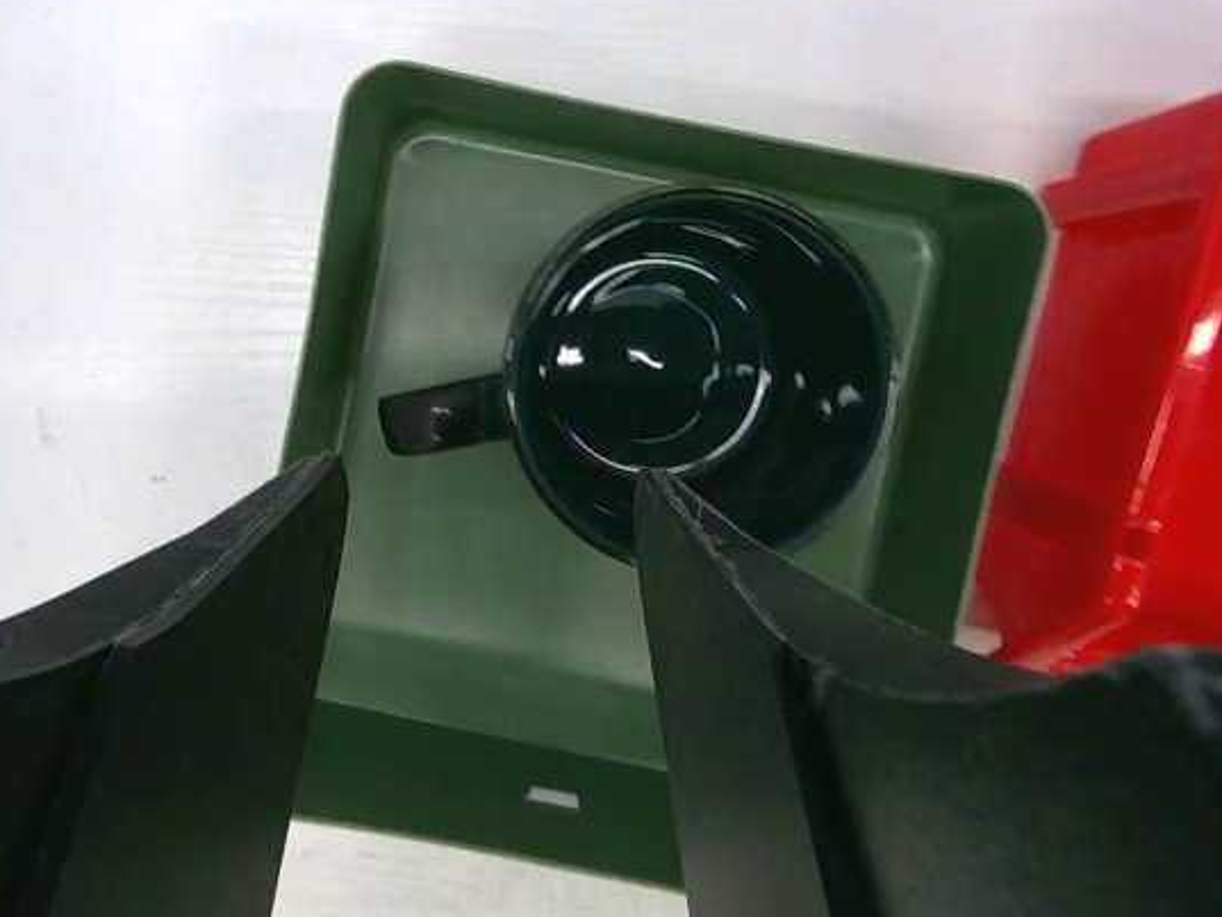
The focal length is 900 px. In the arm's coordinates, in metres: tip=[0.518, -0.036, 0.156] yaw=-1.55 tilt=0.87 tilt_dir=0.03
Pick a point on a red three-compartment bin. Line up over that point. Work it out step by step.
Red three-compartment bin: at (1116, 551)
Spot straight below the gripper: (501, 452)
Error right in the picture ≈ 0.143 m
Error up in the picture ≈ -0.023 m
Picture right, in the arm's axes = (cos(yaw), sin(yaw)) = (cos(-1.55), sin(-1.55)) = (0.021, -1.000)
Picture up, in the arm's axes = (-sin(yaw), cos(yaw)) = (1.000, 0.021)
Move = error right * picture right + error up * picture up = 0.143 * (0.021, -1.000) + (-0.023) * (1.000, 0.021) = (-0.020, -0.143) m
Goal = tip + move = (0.518, -0.036) + (-0.020, -0.143) = (0.498, -0.179) m
Distance to move = sqrt((-0.020)^2 + (-0.143)^2) = 0.144 m
Lined up to begin with (within 0.02 m)? 0.144 >= 0.02, so no
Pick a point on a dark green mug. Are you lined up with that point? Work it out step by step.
Dark green mug: at (699, 335)
Spot straight below the gripper: (501, 452)
Error right in the picture ≈ 0.057 m
Error up in the picture ≈ 0.029 m
Picture right, in the arm's axes = (cos(yaw), sin(yaw)) = (cos(-1.55), sin(-1.55)) = (0.021, -1.000)
Picture up, in the arm's axes = (-sin(yaw), cos(yaw)) = (1.000, 0.021)
Move = error right * picture right + error up * picture up = 0.057 * (0.021, -1.000) + 0.029 * (1.000, 0.021) = (0.030, -0.056) m
Goal = tip + move = (0.518, -0.036) + (0.030, -0.056) = (0.548, -0.092) m
Distance to move = sqrt(0.030^2 + (-0.056)^2) = 0.064 m
Lined up (within 0.02 m)? 0.064 >= 0.02, so no
